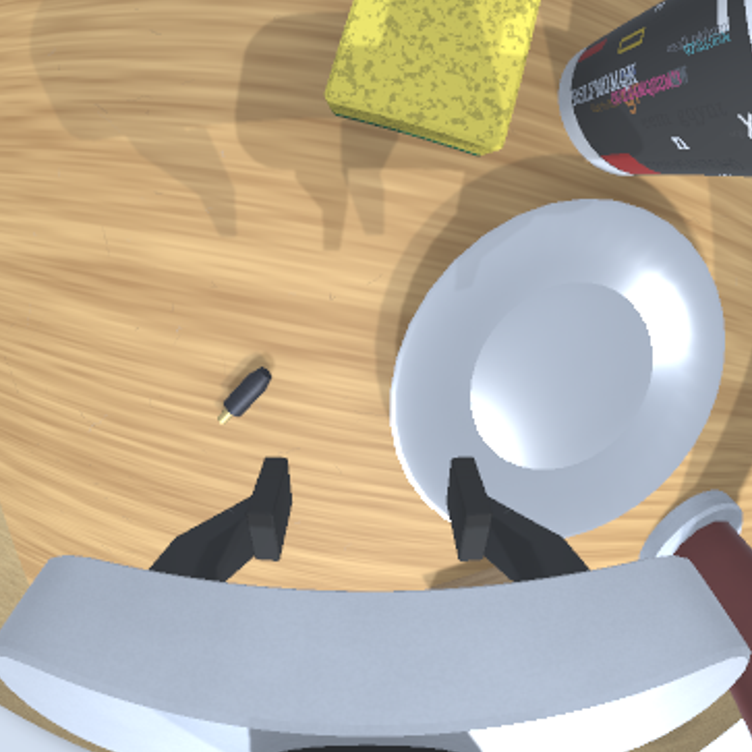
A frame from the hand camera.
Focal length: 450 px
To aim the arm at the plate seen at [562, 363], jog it 10 cm to the right and 0 cm up.
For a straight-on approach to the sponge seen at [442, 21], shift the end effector 3 cm to the right and 15 cm up.
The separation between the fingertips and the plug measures 10 cm.
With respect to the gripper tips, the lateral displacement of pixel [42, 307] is 19 cm to the left.
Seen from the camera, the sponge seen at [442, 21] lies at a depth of 15 cm.
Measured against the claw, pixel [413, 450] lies right.
